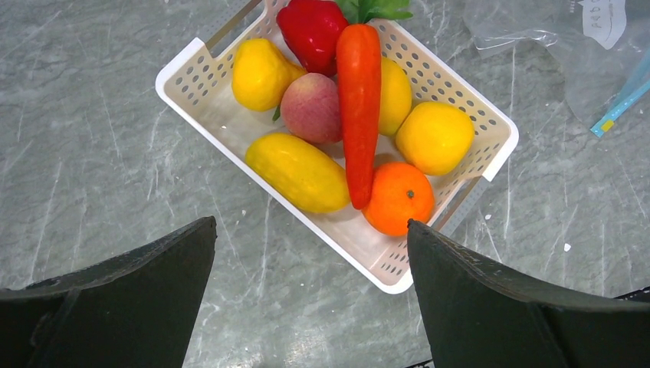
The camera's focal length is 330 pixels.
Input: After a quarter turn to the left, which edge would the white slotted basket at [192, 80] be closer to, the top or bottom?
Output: bottom
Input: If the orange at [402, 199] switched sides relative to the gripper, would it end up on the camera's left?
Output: yes
